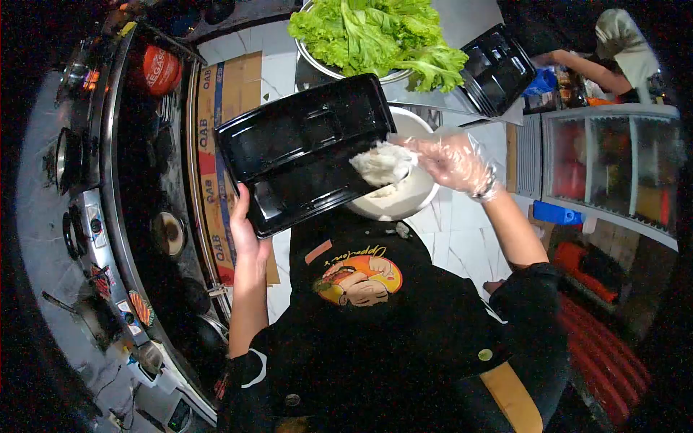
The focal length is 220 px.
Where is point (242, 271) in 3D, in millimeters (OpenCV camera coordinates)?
(-170, 84, 296)

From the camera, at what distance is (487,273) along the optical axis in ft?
4.687

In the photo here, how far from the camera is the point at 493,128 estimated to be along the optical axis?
1241 millimetres

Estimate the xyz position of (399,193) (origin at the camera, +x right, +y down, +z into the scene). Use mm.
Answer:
(139, -69, 687)

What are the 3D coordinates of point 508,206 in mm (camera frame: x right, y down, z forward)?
(227, -14, 272)

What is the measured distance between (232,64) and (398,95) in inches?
47.85

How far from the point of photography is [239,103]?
3.540 ft

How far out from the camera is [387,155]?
0.859 ft

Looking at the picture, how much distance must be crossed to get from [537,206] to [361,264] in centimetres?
168.4

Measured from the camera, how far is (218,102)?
105.1cm

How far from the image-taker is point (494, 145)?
4.169 feet

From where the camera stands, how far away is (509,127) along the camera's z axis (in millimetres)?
1187

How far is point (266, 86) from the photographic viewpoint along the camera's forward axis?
3.546ft

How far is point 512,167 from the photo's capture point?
1252 millimetres
